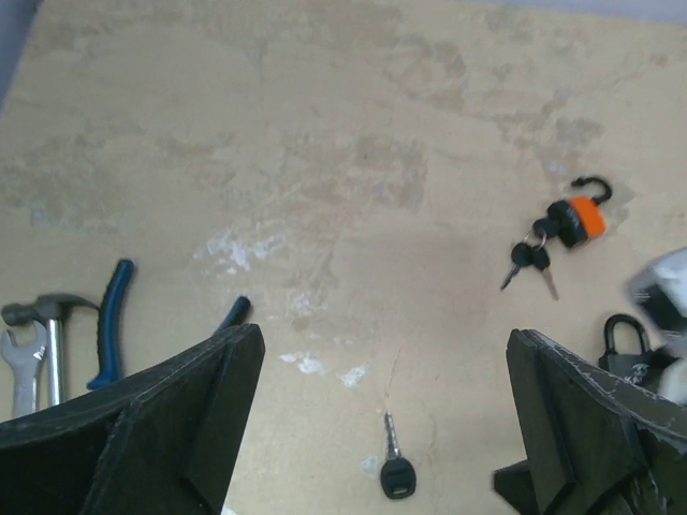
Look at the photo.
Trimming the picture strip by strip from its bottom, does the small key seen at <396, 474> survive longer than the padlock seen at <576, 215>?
No.
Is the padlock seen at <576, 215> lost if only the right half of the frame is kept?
No.
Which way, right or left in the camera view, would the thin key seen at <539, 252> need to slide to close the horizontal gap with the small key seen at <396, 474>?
Left.
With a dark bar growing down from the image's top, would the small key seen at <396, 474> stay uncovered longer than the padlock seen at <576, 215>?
Yes.
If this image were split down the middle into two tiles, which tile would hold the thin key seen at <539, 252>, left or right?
Right.
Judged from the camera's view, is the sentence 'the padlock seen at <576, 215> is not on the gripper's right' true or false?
False.
